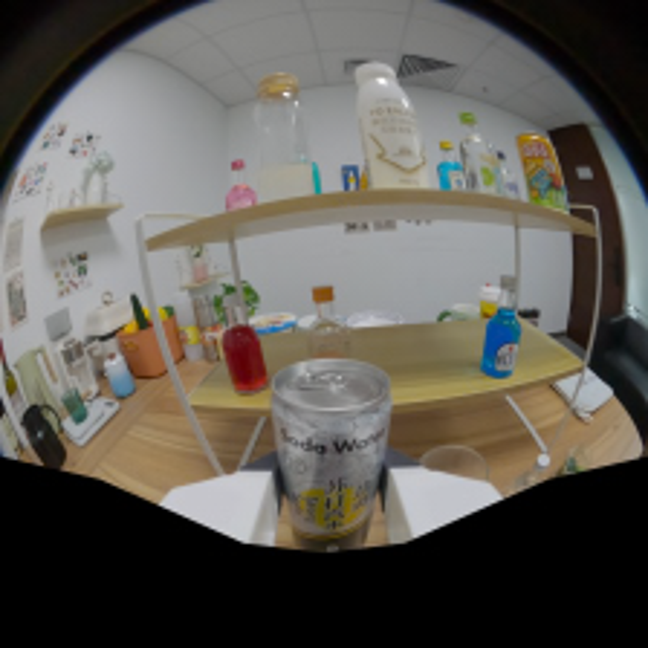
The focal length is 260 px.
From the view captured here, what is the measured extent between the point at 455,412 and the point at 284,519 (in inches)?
12.83

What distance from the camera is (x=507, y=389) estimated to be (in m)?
0.189

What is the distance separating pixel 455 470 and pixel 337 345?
15.7 centimetres

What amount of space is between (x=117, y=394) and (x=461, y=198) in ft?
2.634

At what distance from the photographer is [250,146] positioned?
166.3cm

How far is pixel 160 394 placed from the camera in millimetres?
526

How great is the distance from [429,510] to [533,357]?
0.271 metres

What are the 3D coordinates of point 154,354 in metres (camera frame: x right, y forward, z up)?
(-0.479, 0.596, -0.081)

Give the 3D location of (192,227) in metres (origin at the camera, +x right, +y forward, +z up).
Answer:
(-0.102, 0.165, 0.076)

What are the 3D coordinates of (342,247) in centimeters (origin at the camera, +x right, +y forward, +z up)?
(14.6, 190.7, 61.3)

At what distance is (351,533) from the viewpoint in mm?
102

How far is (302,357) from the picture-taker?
0.312 meters

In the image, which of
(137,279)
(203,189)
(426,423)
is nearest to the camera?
(426,423)

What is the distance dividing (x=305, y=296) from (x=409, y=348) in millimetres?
1810

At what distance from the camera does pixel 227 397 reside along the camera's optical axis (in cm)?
23.7

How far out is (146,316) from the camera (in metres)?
0.595

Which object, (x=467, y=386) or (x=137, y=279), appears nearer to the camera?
(x=467, y=386)

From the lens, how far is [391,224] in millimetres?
1806

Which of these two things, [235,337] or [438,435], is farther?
[438,435]

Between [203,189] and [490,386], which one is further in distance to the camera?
[203,189]

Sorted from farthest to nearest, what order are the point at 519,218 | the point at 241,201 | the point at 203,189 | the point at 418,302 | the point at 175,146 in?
the point at 418,302 → the point at 203,189 → the point at 175,146 → the point at 241,201 → the point at 519,218

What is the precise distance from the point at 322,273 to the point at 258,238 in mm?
600

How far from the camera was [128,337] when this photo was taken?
0.554 metres
